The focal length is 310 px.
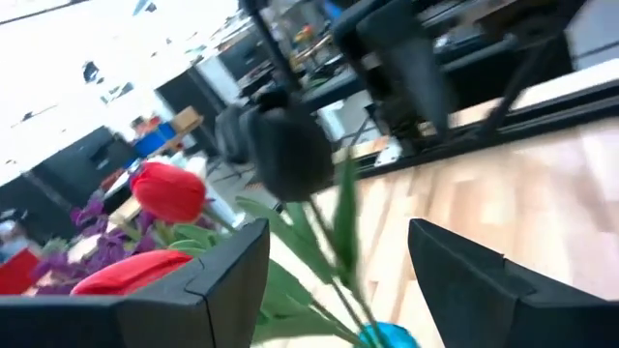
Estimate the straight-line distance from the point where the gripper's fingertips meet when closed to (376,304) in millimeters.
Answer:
358

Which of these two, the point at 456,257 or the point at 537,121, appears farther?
the point at 537,121

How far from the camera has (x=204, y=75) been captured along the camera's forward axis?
4611 millimetres

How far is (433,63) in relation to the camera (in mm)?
140

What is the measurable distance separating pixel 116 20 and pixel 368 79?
5115mm

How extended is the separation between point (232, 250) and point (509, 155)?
0.557 m

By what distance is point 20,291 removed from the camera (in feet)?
6.370

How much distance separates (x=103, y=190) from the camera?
284.5cm

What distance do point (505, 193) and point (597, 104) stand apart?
0.200m

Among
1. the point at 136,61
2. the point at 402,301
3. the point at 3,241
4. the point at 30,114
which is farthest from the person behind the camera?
the point at 136,61

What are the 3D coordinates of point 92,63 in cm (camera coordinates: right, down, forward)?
(-290.1, -149.9, 408.7)

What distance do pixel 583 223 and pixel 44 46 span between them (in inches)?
202.59

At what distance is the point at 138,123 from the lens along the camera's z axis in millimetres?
4327

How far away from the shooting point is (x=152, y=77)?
439.6cm

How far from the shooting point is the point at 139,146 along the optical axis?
136.61 inches

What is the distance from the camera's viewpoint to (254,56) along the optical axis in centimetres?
447.8

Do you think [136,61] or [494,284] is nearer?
[494,284]

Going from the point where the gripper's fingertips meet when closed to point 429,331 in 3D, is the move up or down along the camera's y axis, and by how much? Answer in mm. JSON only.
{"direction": "down", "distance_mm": 156}

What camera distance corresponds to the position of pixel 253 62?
176.80 inches

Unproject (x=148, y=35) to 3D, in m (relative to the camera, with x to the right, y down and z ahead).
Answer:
(-2.269, -1.963, 4.301)

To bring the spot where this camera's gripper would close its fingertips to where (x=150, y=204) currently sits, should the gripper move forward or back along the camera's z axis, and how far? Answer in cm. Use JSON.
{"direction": "forward", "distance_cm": 7.3}

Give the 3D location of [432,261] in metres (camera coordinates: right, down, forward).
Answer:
(0.034, 0.024, 0.089)

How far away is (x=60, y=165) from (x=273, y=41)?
2.525 metres

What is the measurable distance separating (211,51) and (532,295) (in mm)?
5146

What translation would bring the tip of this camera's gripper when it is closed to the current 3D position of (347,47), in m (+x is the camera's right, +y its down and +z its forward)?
(0.010, -0.093, 0.068)

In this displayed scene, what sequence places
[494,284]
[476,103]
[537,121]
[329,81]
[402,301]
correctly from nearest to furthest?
1. [494,284]
2. [402,301]
3. [537,121]
4. [476,103]
5. [329,81]
